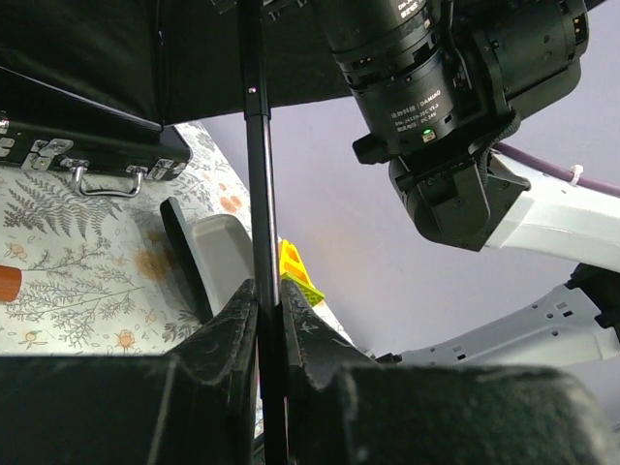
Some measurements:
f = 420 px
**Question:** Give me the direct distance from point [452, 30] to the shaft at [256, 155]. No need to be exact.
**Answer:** 7 inches.

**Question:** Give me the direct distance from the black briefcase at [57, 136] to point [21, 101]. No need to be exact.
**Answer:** 2 inches.

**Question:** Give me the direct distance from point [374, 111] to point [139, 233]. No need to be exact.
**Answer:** 15 inches.

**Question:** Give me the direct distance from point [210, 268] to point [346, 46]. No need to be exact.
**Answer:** 17 inches.

